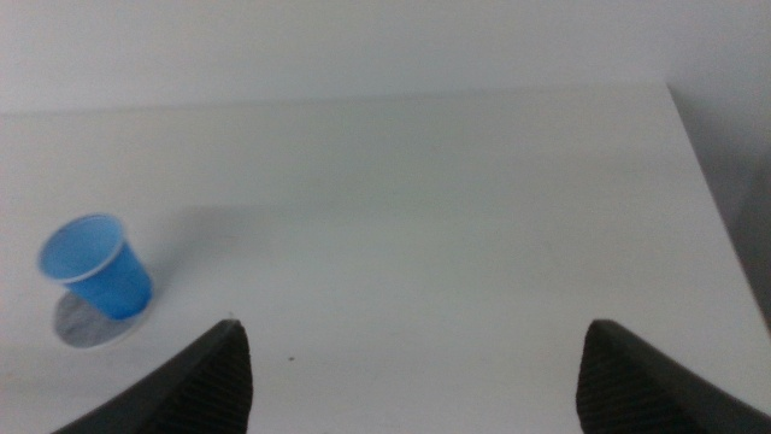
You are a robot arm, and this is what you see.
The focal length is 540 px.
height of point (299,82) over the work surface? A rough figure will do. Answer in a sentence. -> Measured up from the work surface, point (299,82) is at 36 mm.
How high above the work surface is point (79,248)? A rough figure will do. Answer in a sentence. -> Relative to the work surface, the height of point (79,248) is 68 mm.
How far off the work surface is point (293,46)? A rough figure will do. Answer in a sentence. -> Measured up from the work surface, point (293,46) is at 84 mm.
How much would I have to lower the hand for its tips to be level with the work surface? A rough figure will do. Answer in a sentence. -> To bring its tips level with the work surface, the hand must descend 281 mm.
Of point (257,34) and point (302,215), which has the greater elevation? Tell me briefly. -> The one that's higher is point (257,34).
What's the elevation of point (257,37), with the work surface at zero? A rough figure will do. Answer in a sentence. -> Measured up from the work surface, point (257,37) is at 98 mm.
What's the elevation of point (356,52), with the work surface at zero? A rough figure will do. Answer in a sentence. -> Measured up from the work surface, point (356,52) is at 70 mm.
